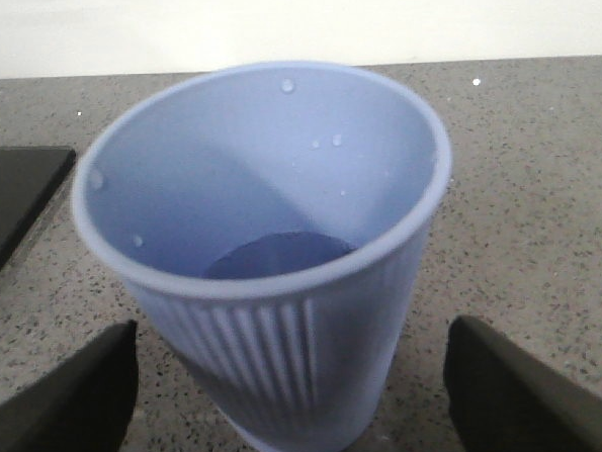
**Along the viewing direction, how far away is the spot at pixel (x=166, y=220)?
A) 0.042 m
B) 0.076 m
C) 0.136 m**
C

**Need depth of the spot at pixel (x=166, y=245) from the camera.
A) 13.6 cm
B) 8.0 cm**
A

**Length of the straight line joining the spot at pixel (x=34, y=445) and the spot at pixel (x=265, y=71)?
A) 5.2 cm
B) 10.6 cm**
B

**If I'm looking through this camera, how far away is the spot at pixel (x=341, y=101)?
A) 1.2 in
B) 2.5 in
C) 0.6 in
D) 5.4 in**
D

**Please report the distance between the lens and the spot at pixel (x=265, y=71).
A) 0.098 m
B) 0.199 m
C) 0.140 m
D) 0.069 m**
C

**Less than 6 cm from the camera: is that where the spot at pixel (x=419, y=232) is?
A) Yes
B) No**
B

